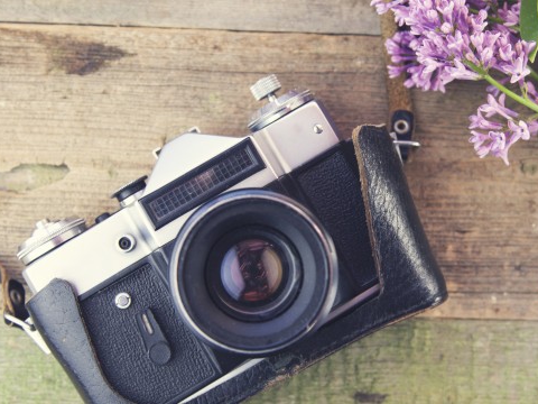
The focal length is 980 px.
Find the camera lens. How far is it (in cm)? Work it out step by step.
Location: (252, 271)
Endpoints: (169, 275), (335, 268)
Size in the image = √((335 - 169)² + (275 - 268)²) = 166 px
Actual size ≈ 6.0 cm
Distance = focal length × actual size / size in the image = 980 × 6.0 / 166 = 35.4 cm
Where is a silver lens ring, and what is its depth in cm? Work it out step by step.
Location: (197, 227)
Endpoints: (170, 272), (336, 265)
Size in the image = √((336 - 170)² + (272 - 265)²) = 166 px
Actual size ≈ 5.9 cm
Distance = focal length × actual size / size in the image = 980 × 5.9 / 166 = 34.8 cm
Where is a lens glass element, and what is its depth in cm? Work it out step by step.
Location: (252, 272)
Endpoints: (244, 304), (260, 239)
Size in the image = √((260 - 244)² + (304 - 239)²) = 67 px
Actual size ≈ 2.5 cm
Distance = focal length × actual size / size in the image = 980 × 2.5 / 67 = 36.6 cm
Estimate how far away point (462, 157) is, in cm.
44.1
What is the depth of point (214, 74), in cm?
43.9
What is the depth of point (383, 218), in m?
0.38
